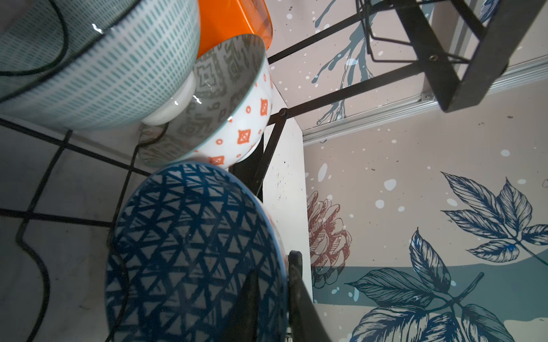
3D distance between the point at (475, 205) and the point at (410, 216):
13.3 cm.
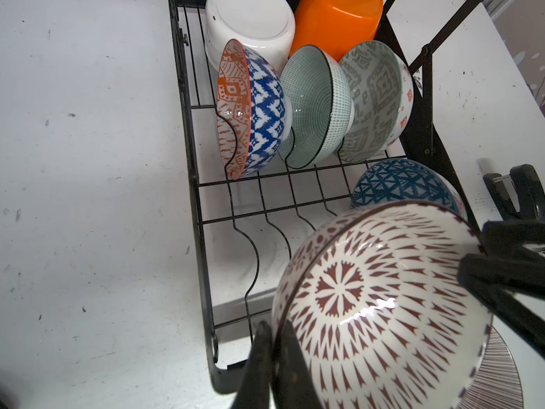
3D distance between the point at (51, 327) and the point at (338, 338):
24.2 cm.
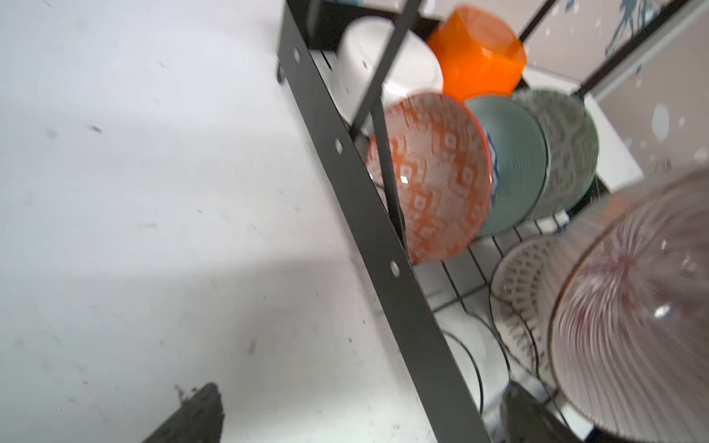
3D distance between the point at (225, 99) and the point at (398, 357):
26.1 cm.
